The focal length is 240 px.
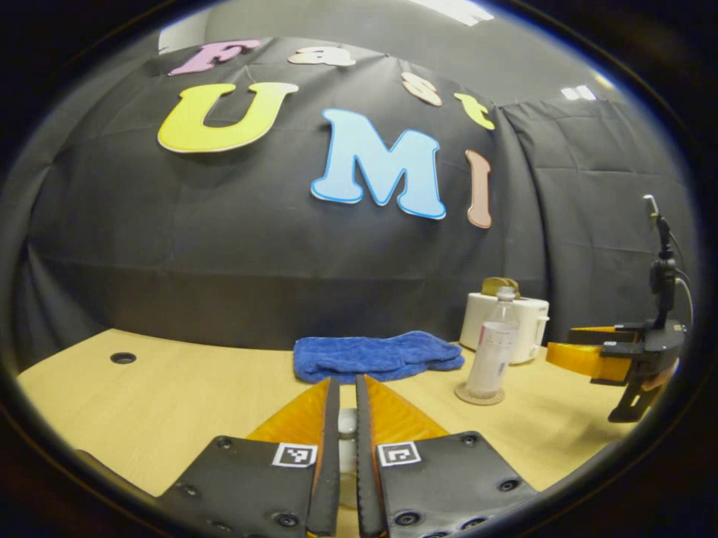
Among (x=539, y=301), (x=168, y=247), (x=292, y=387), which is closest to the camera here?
(x=292, y=387)

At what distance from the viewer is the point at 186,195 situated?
39.2 cm

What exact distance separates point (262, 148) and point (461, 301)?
0.697 meters

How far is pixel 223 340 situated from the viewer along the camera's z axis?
443 mm

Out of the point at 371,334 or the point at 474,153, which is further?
the point at 474,153

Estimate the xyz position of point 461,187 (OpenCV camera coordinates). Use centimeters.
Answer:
(31.7, -28.2, 64.8)

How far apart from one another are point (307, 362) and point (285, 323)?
0.446 feet

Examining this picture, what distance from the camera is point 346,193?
0.524 meters

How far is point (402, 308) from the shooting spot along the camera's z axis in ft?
1.908

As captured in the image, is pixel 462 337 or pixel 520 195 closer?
pixel 462 337

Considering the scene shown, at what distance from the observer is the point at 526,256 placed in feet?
2.350

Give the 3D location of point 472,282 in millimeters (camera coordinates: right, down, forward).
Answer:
(336, 44, 652)

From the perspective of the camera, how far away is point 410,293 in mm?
587

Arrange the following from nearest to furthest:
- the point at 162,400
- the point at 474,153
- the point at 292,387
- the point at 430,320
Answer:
the point at 162,400 → the point at 292,387 → the point at 430,320 → the point at 474,153

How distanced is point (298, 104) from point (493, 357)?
778 millimetres

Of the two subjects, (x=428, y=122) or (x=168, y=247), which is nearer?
(x=168, y=247)

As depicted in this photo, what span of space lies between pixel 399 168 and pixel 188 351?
2.312 feet

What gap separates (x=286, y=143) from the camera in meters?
0.478

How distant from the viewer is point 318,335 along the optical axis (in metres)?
0.515

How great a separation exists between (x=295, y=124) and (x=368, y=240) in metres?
0.391

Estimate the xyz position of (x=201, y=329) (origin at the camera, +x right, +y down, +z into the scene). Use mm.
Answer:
(-342, 150, 424)

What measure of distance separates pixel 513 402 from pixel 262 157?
0.741m

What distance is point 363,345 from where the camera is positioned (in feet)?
1.626
